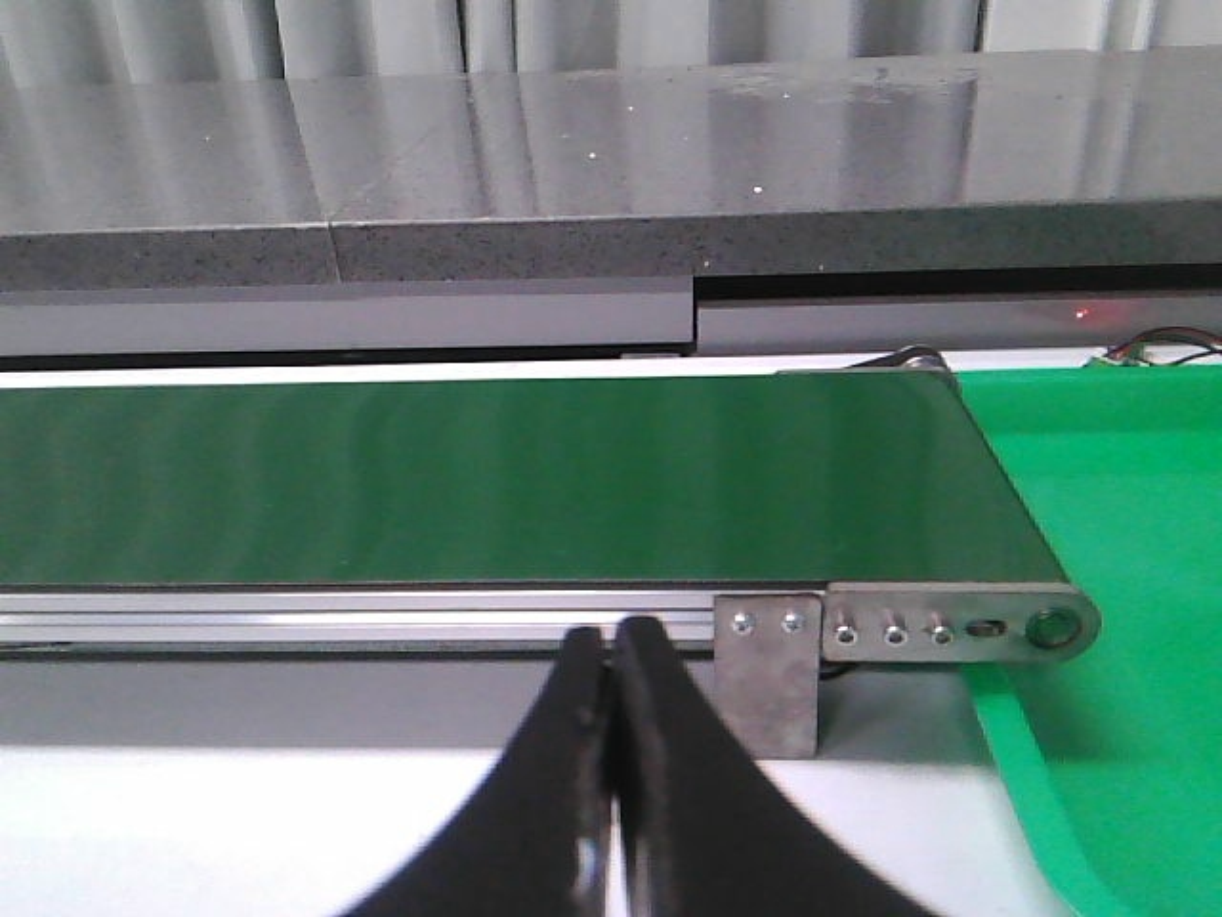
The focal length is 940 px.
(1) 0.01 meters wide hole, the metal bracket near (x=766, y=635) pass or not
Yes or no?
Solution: no
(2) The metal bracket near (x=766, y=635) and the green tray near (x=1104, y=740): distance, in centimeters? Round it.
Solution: roughly 12 centimeters
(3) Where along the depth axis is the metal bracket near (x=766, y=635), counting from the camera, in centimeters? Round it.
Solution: roughly 30 centimeters
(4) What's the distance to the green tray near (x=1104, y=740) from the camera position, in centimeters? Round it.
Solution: roughly 32 centimeters
